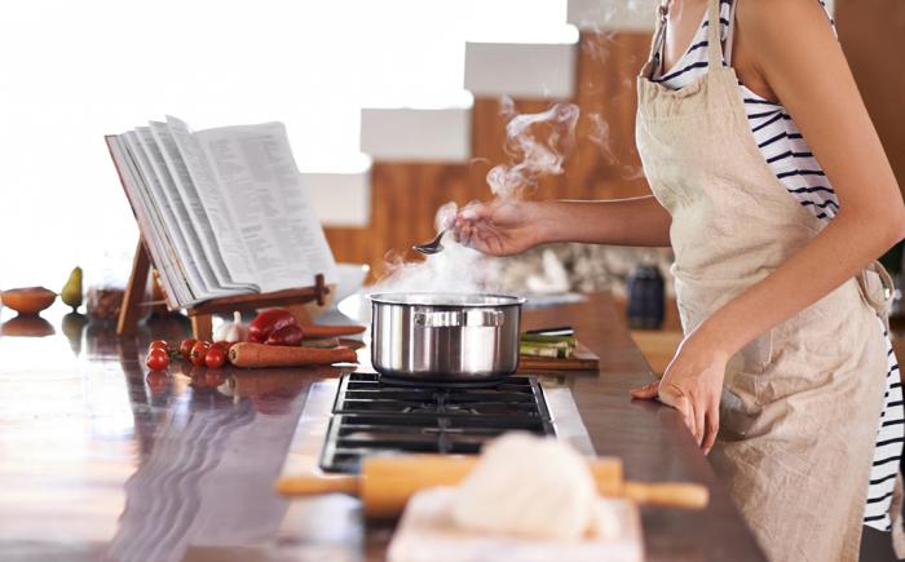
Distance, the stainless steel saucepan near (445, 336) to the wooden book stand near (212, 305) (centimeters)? About 66 cm
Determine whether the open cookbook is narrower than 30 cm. No
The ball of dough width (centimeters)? About 12 cm
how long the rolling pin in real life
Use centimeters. About 40 cm
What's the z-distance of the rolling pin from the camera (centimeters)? About 174 cm
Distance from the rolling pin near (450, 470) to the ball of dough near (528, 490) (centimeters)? About 14 cm
